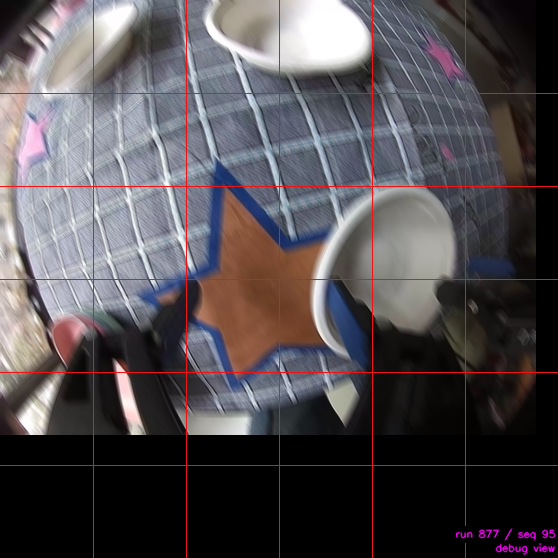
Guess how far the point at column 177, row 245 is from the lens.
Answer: approximately 14.2 centimetres
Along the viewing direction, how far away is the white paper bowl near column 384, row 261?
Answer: approximately 14.3 centimetres
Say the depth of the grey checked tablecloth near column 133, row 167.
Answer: approximately 13.1 centimetres
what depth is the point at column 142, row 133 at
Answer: approximately 12.8 centimetres
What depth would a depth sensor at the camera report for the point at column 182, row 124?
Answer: approximately 13.1 centimetres
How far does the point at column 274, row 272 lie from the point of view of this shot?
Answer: approximately 15.0 centimetres
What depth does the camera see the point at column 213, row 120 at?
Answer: approximately 13.3 centimetres
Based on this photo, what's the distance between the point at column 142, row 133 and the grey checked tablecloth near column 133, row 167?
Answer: approximately 2.8 centimetres
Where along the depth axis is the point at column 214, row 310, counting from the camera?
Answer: approximately 15.0 centimetres
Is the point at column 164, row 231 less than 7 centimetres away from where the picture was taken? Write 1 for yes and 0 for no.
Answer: 0
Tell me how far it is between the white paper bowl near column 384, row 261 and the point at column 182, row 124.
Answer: approximately 18.9 centimetres
